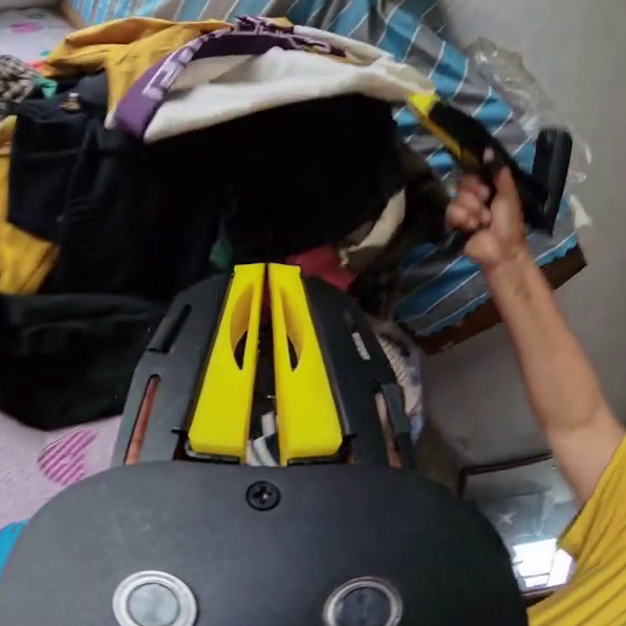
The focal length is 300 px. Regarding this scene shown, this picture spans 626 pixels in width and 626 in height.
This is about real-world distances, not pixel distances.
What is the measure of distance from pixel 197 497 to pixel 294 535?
0.019 meters

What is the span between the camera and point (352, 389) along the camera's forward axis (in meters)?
0.081

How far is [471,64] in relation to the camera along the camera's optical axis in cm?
49.3

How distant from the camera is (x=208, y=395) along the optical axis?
72mm

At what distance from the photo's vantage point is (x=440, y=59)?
50.4 cm

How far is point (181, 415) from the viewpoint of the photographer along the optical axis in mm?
66

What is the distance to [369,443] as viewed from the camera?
70mm

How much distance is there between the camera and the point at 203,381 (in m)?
0.076

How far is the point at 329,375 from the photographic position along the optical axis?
8.4 centimetres

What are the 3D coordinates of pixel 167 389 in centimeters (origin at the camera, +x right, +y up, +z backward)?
(-3.7, -2.1, -7.0)

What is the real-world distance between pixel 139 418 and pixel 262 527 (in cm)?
4.1

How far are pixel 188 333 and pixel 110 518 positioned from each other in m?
0.056

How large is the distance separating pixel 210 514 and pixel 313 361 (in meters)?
0.051

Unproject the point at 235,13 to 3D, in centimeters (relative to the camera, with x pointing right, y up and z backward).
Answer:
(-14.6, 69.8, -44.2)

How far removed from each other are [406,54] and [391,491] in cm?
81.8

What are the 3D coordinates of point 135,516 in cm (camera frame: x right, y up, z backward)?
(-3.1, -4.0, -4.2)

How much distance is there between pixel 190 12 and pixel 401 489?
3.027 feet

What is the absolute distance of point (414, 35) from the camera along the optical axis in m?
0.486
